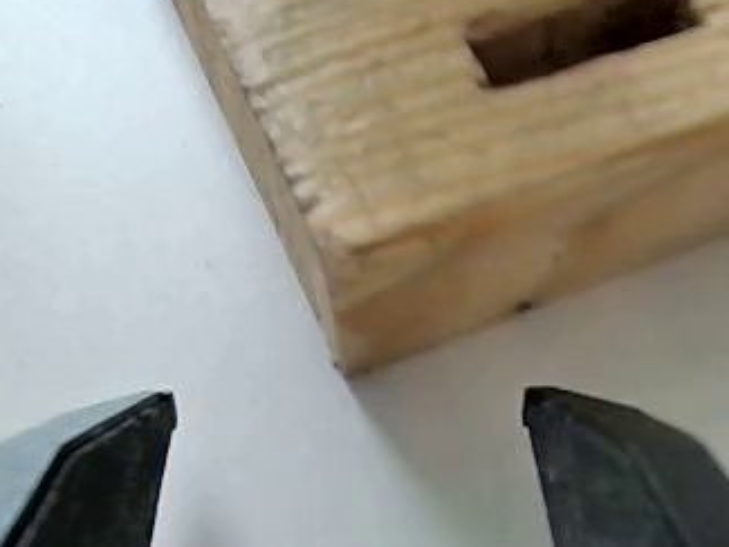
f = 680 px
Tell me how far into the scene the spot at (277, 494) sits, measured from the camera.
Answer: ~10.3 centimeters.
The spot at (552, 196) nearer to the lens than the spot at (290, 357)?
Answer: Yes.
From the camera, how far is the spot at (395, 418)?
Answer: ~10.9 centimeters.
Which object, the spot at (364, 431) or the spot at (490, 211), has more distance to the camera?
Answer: The spot at (364, 431).
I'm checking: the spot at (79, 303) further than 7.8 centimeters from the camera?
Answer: Yes.
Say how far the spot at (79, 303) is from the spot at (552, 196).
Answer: ~8.1 centimeters.
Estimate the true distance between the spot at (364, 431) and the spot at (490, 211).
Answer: ~4.3 centimeters.
